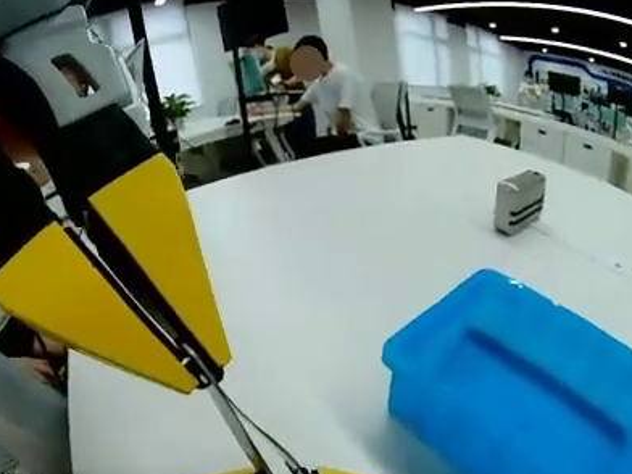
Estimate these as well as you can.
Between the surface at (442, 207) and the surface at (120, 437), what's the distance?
48.1cm.
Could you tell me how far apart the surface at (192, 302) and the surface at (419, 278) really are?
28.7cm.
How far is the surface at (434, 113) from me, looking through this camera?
285.6cm.
